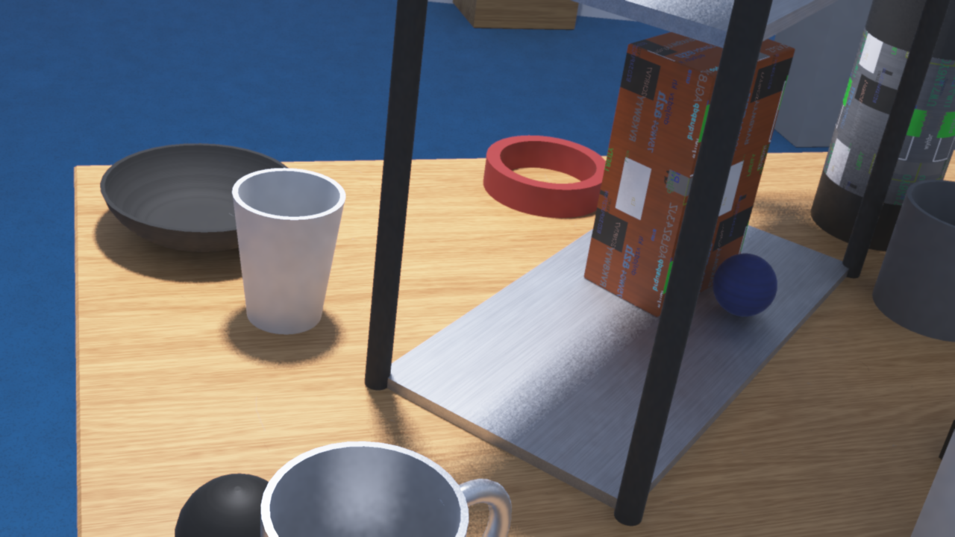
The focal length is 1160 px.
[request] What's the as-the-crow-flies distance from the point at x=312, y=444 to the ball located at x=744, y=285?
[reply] 29.9cm
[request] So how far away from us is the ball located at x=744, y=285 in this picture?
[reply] 74.1cm
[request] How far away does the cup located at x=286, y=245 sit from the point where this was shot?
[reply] 65.9cm
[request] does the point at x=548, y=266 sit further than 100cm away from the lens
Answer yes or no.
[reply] no
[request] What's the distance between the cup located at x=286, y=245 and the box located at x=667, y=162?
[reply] 23.6cm
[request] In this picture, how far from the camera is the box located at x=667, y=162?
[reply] 71.0cm
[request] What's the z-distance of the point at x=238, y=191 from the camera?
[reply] 67.4cm
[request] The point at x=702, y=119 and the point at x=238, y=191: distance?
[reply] 27.5cm
